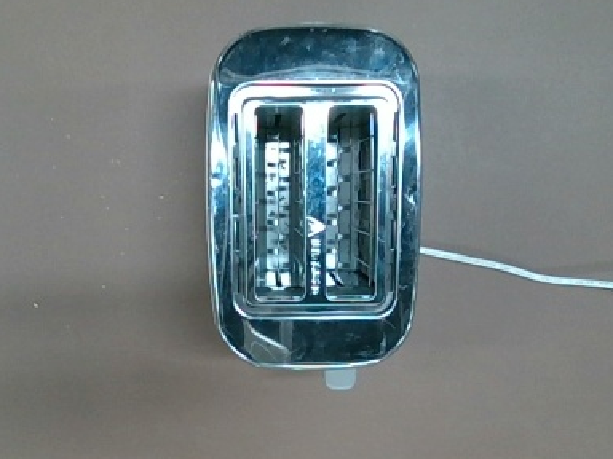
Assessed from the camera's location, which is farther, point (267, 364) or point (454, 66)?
point (454, 66)

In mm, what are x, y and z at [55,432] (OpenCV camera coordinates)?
(-268, 217, 626)

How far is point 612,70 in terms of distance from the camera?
638 mm

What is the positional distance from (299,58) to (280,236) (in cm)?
13.1

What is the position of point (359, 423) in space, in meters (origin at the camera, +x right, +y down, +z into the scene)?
(0.057, 0.206, 0.645)

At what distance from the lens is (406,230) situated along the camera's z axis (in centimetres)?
45.5

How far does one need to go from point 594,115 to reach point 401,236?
307 millimetres

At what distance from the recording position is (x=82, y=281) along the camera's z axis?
619mm

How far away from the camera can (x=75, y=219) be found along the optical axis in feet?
2.020

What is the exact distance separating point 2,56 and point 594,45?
0.580 meters

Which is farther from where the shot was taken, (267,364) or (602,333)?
(602,333)

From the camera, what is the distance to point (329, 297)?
0.455m

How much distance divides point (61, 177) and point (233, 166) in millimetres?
259

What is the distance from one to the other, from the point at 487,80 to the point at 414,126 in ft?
0.733

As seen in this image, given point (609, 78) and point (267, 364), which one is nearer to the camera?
point (267, 364)

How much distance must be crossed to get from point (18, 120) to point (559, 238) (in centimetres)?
55.7

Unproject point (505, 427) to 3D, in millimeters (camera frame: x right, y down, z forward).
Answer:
(212, 213, 654)

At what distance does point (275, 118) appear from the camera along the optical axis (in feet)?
1.497

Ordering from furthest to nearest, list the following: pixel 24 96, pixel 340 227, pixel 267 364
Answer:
1. pixel 24 96
2. pixel 340 227
3. pixel 267 364

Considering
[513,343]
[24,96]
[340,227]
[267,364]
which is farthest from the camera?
[513,343]

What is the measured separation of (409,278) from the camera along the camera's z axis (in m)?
0.459

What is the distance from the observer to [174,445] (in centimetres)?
63.5

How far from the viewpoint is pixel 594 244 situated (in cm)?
64.8
